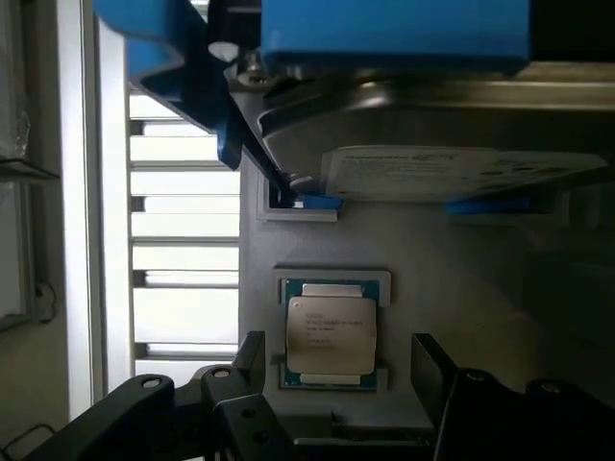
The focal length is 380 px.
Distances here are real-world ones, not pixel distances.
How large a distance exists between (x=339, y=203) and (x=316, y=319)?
0.186 feet

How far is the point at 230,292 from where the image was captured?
0.660ft

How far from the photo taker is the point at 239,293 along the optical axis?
0.639ft

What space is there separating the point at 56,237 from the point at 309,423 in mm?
1094

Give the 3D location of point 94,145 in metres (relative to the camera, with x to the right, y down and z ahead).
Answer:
(-0.114, -0.048, 0.202)

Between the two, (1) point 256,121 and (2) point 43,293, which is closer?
(1) point 256,121

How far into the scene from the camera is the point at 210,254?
201 mm

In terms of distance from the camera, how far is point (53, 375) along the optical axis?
1056mm

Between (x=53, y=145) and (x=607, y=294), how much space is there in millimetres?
1199

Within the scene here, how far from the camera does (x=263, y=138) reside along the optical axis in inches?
2.55

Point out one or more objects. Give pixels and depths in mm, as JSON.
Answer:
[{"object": "blue bracket", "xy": [396, 36], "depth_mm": 35}, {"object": "cpu", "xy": [332, 332], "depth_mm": 180}]

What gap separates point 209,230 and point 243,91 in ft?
0.512

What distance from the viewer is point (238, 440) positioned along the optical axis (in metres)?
0.070

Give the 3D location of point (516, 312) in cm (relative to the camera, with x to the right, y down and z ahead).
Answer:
(10.6, 3.9, 19.0)

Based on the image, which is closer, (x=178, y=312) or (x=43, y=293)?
(x=178, y=312)

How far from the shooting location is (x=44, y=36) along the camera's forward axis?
989 mm

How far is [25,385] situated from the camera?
1062 mm

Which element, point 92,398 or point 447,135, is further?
point 92,398
